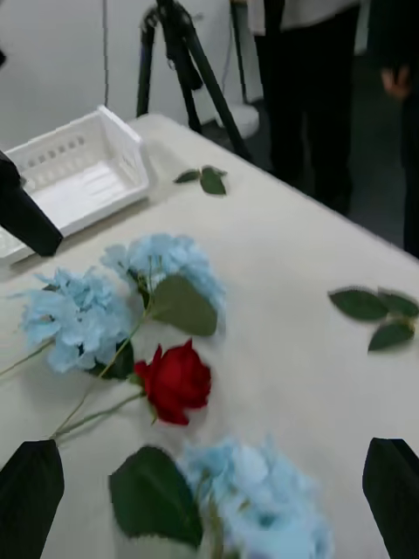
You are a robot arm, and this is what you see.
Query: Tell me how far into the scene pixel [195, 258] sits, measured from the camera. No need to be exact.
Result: Pixel [195, 258] is at a depth of 17 inches.
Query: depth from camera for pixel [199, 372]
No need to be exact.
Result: Measured from the camera, pixel [199, 372] is 15 inches away.
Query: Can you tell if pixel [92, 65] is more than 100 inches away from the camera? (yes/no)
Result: No
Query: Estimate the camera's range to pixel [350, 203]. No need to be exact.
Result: Looking through the camera, pixel [350, 203] is about 64 inches away.
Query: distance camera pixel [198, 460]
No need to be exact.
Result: Pixel [198, 460] is at a depth of 12 inches.
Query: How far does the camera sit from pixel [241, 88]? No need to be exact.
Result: From where the picture was taken, pixel [241, 88] is about 98 inches away.
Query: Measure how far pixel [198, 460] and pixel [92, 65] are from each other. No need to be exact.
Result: Going straight from pixel [198, 460] to pixel [92, 65] covers 84 inches.
